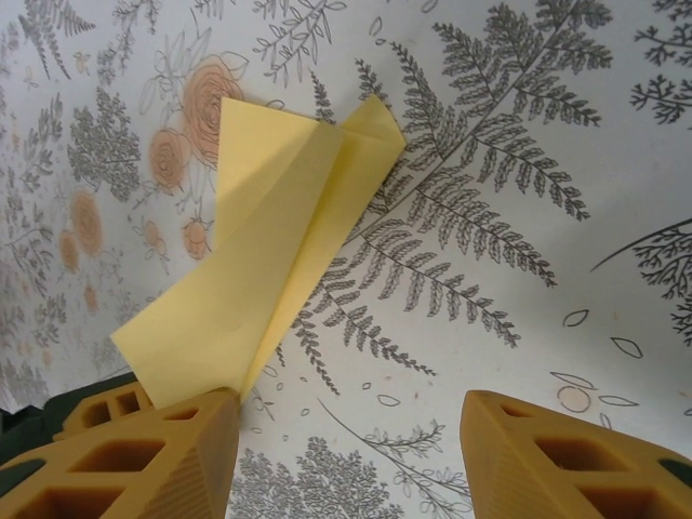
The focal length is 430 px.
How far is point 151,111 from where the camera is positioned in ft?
0.646

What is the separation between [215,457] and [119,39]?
0.204m

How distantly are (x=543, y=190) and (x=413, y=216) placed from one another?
0.036m

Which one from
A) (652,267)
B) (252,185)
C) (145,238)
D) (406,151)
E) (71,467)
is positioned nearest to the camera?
(71,467)

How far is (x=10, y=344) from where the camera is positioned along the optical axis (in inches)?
16.95

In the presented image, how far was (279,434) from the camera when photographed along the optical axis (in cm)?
18.7

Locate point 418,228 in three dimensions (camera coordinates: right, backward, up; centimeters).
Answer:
(2.1, -12.5, 0.9)

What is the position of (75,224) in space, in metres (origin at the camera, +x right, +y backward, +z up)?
(-0.177, -0.275, 0.022)

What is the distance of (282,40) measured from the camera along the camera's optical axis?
142mm

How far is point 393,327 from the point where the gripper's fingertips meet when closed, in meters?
0.048

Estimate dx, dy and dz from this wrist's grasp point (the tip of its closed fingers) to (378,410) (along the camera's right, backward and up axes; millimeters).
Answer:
(11, -55, -19)

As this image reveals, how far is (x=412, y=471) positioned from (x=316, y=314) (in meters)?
0.064

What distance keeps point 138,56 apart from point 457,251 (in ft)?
0.568

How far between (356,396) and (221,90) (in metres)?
0.127

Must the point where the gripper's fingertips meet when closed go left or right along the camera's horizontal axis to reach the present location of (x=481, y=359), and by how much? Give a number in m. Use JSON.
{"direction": "right", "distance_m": 0.038}

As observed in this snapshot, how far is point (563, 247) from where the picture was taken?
0.337 feet

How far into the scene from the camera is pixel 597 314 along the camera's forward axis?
0.101 meters

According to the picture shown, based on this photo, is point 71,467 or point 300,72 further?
point 300,72

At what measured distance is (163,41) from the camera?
0.593ft

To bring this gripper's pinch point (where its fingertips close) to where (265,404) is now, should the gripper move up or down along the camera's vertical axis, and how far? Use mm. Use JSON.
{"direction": "down", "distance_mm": 31}

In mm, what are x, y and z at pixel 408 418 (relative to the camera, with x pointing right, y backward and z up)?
(20, -142, -54)

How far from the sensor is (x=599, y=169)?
0.095 metres

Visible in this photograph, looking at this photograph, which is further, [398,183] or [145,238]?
[145,238]

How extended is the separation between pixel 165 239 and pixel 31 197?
0.179 meters

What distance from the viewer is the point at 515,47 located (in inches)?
3.95

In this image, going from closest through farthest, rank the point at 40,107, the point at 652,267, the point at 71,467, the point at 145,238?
the point at 71,467, the point at 652,267, the point at 145,238, the point at 40,107

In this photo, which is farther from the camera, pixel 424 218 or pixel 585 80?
pixel 424 218
